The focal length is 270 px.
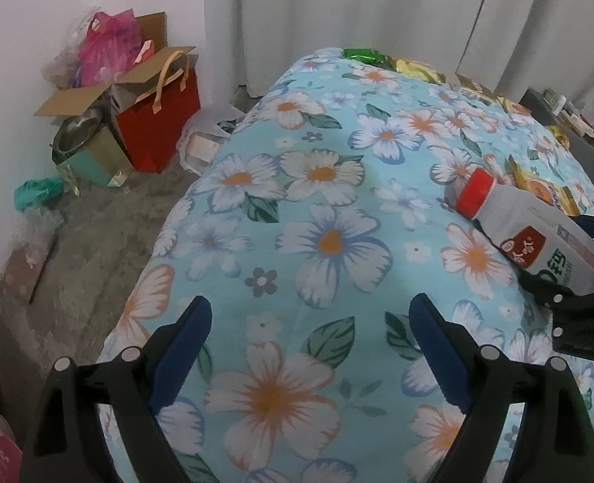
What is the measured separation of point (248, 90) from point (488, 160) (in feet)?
3.588

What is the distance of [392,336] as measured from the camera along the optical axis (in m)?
0.135

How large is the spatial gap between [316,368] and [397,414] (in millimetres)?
50

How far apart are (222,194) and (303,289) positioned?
0.284ft

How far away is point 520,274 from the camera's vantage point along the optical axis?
0.156m

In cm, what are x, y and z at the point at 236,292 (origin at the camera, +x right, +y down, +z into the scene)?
(-3.3, 2.8, 14.5)

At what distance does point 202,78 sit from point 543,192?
3.385ft

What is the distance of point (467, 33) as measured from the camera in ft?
2.083

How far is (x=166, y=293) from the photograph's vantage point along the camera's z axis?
0.464 ft

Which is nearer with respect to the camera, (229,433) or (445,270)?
(229,433)

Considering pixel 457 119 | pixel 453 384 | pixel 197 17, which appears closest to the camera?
pixel 453 384

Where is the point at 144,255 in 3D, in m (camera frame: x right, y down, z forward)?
(-0.435, 0.045, 0.692)

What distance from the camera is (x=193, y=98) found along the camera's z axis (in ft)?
2.854

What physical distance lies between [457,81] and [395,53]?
0.629m

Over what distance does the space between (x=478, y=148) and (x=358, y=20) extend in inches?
31.99

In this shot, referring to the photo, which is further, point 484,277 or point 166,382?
point 484,277

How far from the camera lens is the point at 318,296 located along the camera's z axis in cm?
14.6

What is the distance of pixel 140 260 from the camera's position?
68.2 centimetres

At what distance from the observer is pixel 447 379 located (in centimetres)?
7.0

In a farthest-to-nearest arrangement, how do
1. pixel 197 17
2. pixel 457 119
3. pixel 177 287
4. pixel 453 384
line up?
pixel 197 17
pixel 457 119
pixel 177 287
pixel 453 384

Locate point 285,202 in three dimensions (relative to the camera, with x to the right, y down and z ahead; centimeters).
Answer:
(-0.7, -2.5, 17.8)

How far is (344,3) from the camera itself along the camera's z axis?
25.69 inches

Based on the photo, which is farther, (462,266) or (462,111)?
(462,111)
